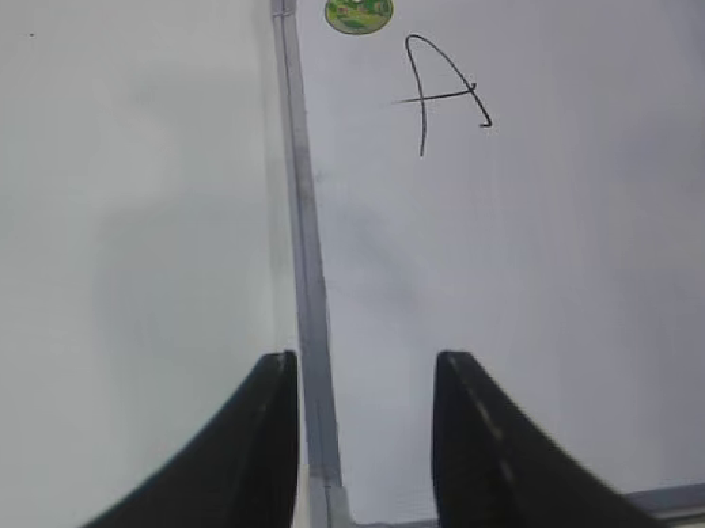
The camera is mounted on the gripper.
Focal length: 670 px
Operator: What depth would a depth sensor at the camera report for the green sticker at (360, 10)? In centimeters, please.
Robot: Roughly 54.3 centimetres.
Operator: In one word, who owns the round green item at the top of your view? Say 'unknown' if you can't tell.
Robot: Unknown
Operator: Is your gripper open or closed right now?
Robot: My gripper is open, with a clear gap between its two dark fingers.
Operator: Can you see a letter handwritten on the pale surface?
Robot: Yes, a letter A is written there in dark strokes.
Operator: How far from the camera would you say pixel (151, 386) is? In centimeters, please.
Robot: Roughly 41.3 centimetres.
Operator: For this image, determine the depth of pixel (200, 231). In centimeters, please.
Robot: Roughly 45.8 centimetres.
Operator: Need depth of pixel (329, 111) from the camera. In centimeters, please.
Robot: Roughly 49.9 centimetres.
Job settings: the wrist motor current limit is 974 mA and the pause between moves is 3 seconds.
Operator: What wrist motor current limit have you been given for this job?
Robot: The wrist motor current limit is 974 mA.
